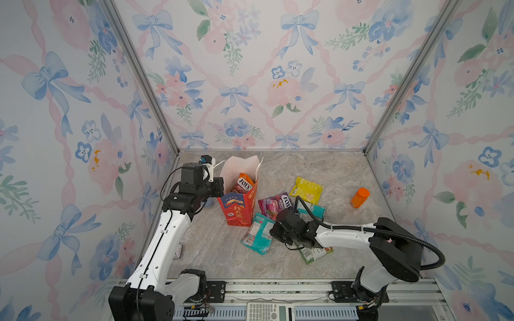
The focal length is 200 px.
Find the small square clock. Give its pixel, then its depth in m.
(177, 254), 0.816 m
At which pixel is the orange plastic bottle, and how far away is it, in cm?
(361, 194), 91.5 cm
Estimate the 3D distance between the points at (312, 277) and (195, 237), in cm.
52.2
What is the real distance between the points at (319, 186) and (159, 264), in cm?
81.9
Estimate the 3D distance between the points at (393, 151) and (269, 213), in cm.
72.1
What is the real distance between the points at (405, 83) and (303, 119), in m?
0.479
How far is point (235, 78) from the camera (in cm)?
93.5
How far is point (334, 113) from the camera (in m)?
1.072
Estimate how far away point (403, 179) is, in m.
0.961
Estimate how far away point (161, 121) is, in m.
1.066
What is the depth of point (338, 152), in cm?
123.0
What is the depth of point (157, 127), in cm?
107.3
